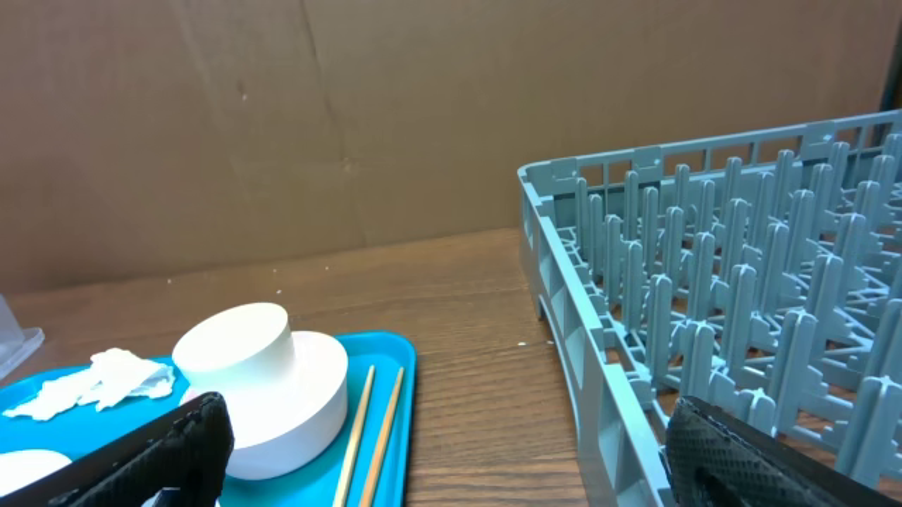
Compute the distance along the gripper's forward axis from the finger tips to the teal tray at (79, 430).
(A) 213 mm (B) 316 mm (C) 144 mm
(A) 213 mm
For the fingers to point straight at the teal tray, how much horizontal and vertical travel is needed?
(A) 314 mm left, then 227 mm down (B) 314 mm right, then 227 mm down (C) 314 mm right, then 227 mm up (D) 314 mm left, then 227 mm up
(A) 314 mm left, then 227 mm down
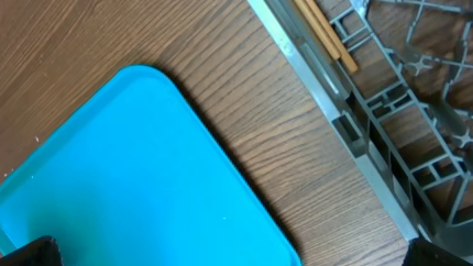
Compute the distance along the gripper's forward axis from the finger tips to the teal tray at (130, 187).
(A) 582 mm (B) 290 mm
(B) 290 mm
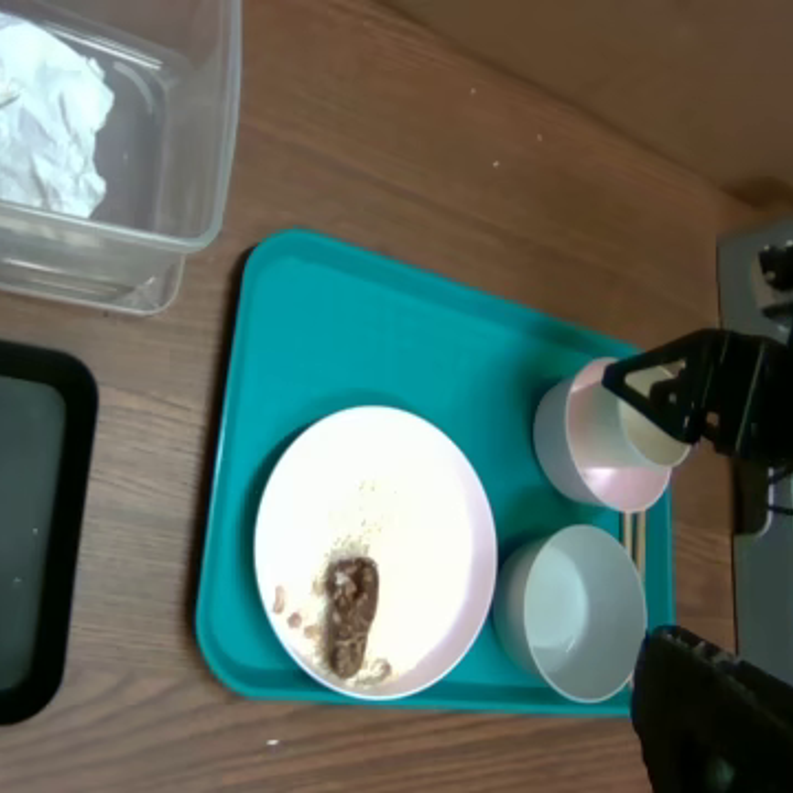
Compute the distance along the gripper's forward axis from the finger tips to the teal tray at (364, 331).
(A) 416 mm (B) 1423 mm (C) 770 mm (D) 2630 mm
(A) 416 mm
